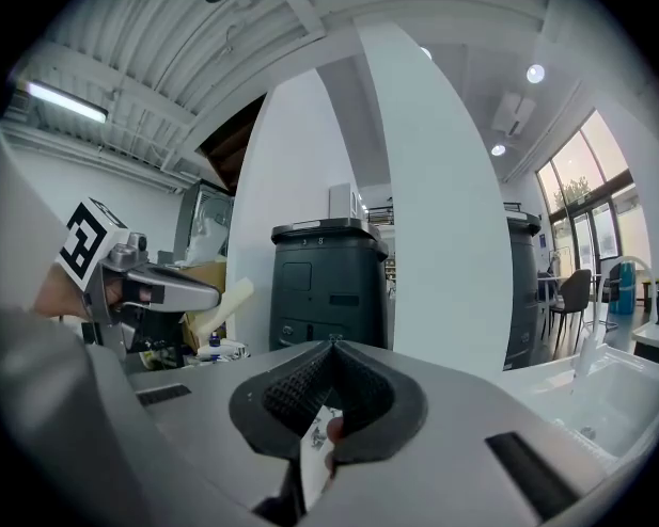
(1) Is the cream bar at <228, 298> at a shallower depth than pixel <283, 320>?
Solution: yep
